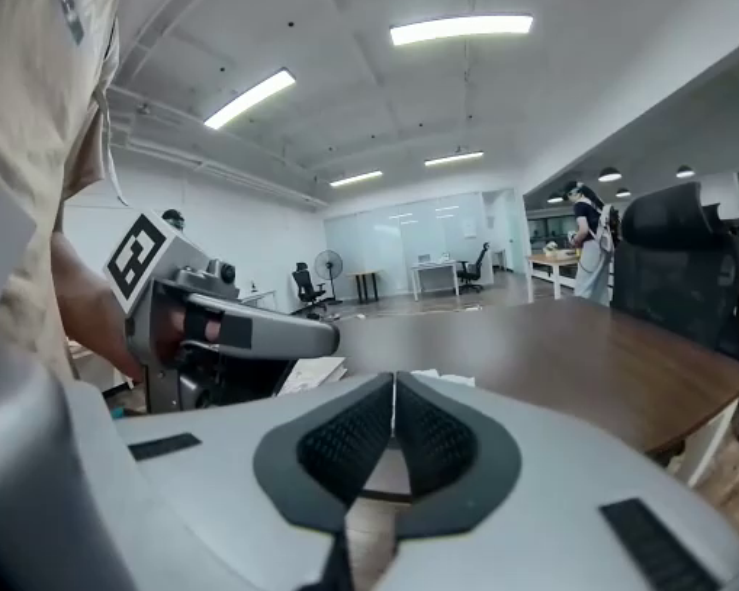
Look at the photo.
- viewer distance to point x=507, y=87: 2.28 m
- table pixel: x=577, y=360
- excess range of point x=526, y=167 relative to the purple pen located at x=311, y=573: not visible
